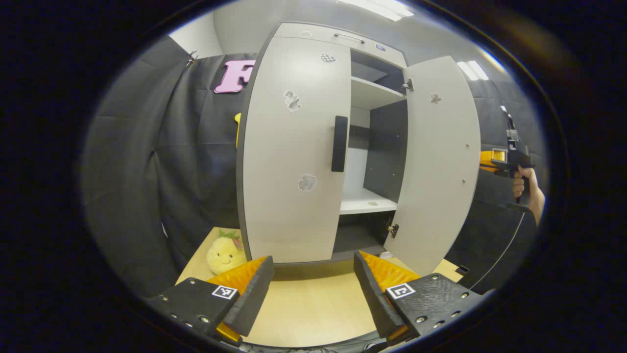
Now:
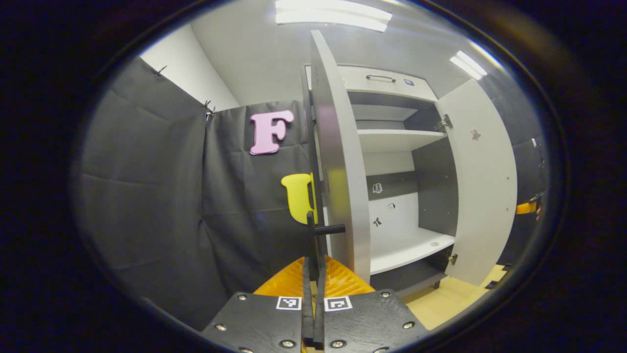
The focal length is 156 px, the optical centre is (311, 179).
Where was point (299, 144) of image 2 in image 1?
hidden
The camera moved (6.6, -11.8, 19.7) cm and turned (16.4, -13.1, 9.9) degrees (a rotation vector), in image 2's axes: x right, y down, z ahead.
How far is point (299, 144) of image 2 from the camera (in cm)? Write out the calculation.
Match in image 1: hidden, so can't triangulate
Estimated depth ≈ 73.3 cm
